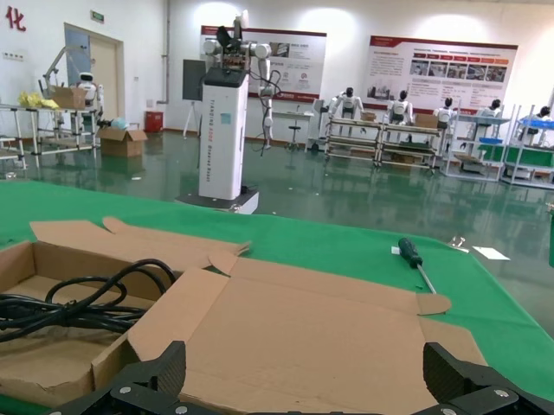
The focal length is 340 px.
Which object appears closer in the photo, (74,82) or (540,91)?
(74,82)

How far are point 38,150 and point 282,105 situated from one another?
4089 millimetres

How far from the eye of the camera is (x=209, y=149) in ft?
8.357

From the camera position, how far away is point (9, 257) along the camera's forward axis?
17.31 inches

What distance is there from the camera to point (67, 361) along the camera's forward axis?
336 millimetres

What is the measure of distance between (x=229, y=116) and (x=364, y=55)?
468.6cm

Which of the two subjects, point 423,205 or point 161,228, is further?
point 423,205

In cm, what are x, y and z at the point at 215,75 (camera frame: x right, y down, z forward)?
(-45.9, -98.0, 246.9)

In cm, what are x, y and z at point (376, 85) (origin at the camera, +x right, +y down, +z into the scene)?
(179.7, -230.4, 624.5)

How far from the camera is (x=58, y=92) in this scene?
14.784 ft

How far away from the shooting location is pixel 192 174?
4.440 meters

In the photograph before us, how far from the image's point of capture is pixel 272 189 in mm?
4084

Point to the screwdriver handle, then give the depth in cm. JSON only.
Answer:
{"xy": [408, 252], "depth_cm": 64.7}

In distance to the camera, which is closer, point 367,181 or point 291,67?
point 367,181

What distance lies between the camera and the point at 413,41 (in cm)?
598.6

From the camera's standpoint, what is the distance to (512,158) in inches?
215.67

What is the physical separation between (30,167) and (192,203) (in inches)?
113.35

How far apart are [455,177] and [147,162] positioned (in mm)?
4971
